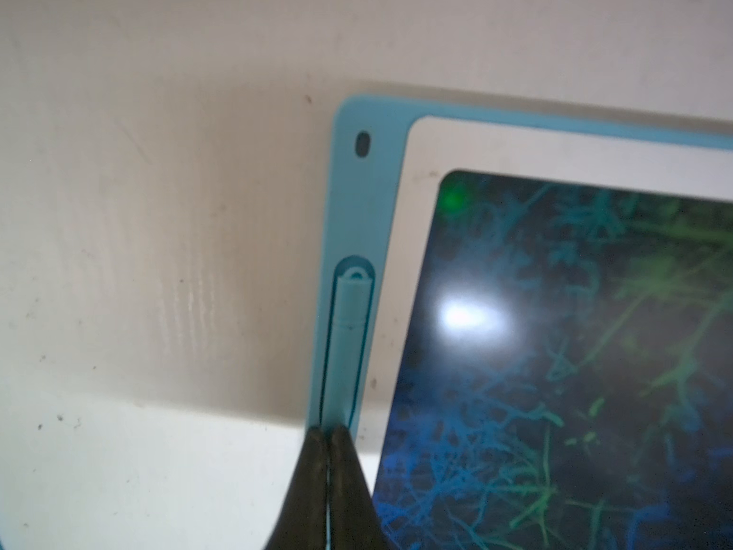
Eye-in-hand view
How should I move, left or right, to get my gripper in line with the blue tablet seen at (549,375)?
Answer:
right
Q: Based on the wrist camera image, which vertical direction must the end effector shift to point directly at the blue tablet seen at (549,375)?
Answer:
up
